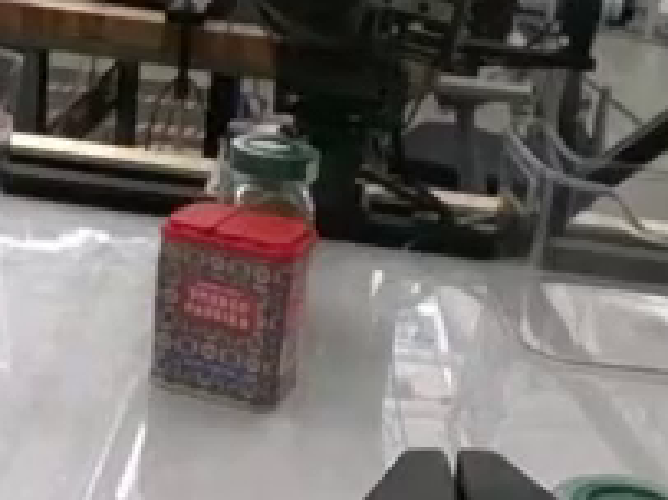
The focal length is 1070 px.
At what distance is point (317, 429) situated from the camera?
486mm

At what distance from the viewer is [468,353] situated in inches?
23.13

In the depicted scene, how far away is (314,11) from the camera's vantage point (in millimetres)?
544

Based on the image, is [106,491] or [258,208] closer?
[106,491]

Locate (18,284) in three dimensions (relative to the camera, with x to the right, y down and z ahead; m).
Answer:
(-0.176, 0.020, 0.600)

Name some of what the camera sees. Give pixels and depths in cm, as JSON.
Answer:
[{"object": "red tin", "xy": [235, 304], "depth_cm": 48.1}]

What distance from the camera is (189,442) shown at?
458 millimetres

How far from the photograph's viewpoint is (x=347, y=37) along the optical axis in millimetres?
572

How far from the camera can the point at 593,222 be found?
72.2 centimetres

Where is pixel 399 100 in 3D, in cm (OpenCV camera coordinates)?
(4.4, -9.7, 70.9)

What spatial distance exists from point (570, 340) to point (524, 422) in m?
0.126

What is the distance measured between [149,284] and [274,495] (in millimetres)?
223

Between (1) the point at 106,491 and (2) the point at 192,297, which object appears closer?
(1) the point at 106,491

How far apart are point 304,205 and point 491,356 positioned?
14.6cm

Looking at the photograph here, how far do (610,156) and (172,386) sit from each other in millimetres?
372

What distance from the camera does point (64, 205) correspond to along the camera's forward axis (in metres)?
0.736

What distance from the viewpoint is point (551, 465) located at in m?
0.480
